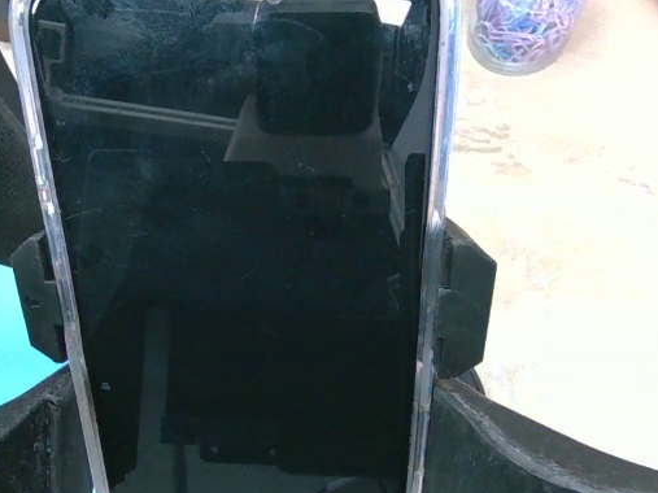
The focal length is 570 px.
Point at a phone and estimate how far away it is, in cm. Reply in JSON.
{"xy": [238, 108], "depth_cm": 9.7}
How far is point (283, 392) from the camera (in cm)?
11.7
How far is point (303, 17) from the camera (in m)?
0.091
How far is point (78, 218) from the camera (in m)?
0.105
